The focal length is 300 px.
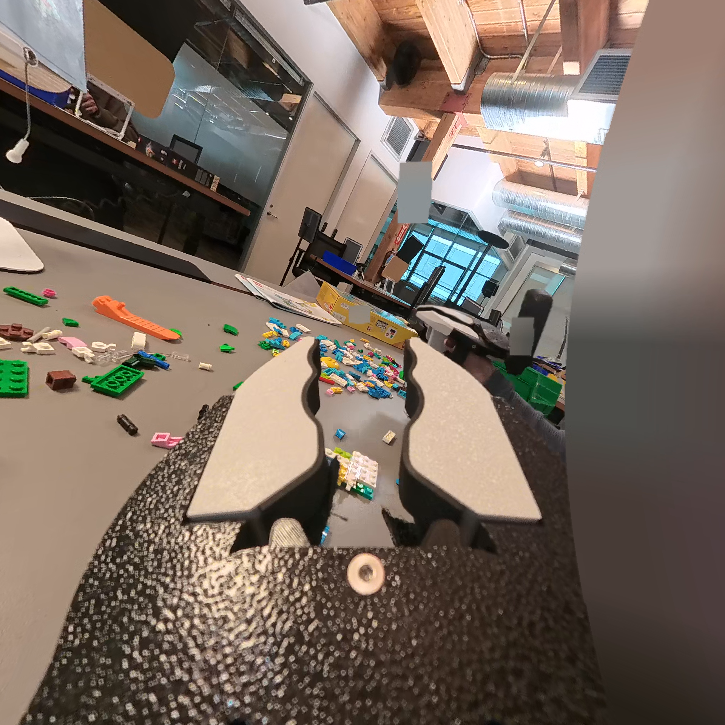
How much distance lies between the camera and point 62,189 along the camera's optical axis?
1235 millimetres

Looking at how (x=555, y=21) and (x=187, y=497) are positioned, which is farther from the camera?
(x=555, y=21)

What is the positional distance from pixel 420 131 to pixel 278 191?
269.4 centimetres

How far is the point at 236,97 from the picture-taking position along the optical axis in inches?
126.57

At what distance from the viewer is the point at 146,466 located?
0.163 metres

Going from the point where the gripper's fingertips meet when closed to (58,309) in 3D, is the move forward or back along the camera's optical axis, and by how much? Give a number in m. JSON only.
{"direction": "forward", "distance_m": 0.104}

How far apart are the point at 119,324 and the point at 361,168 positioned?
17.070 ft

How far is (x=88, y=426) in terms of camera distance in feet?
0.549

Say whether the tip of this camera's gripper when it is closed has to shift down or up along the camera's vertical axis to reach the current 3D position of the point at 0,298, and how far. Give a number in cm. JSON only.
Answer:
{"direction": "up", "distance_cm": 3.9}

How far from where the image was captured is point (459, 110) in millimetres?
3478

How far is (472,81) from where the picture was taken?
3.397 m

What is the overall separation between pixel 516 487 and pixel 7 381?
0.802 ft

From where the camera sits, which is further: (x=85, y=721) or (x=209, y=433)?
(x=209, y=433)

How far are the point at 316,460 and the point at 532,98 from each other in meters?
3.517

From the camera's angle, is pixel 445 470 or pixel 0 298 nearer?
pixel 445 470

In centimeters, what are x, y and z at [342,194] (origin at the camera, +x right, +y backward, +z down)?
(-30.0, -459.7, -253.7)

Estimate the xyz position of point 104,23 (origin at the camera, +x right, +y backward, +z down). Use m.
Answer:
(-0.893, -1.054, -1.175)

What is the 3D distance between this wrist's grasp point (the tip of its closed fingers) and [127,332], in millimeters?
240

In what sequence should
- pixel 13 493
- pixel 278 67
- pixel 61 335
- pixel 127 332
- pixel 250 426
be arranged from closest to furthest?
pixel 250 426, pixel 13 493, pixel 61 335, pixel 127 332, pixel 278 67

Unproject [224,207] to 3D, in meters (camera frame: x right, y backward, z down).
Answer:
(-0.752, -1.656, -0.842)

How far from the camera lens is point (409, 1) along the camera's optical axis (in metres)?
3.161

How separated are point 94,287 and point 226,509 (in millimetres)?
365

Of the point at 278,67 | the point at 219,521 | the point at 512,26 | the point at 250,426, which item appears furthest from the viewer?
the point at 278,67

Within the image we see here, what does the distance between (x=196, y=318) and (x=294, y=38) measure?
4456mm

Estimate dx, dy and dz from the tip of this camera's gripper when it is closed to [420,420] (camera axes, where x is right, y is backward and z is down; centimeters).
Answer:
(1.6, 5.9, 2.5)

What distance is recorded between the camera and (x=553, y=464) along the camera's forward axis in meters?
0.072

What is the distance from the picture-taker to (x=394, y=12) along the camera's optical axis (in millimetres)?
3385
